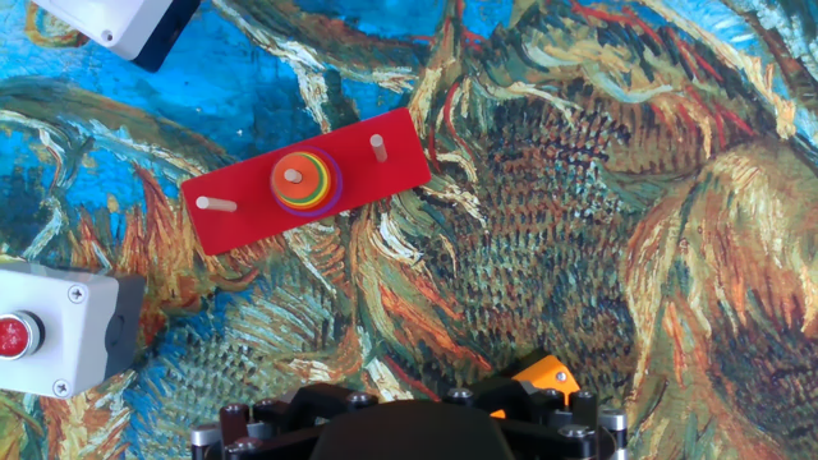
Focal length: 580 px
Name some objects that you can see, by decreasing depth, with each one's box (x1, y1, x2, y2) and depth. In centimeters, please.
- red wooden peg board: [181, 109, 431, 256], 42.5 cm
- colorful stacking ring: [271, 147, 341, 217], 38.2 cm
- white box with red button: [0, 262, 144, 399], 35.2 cm

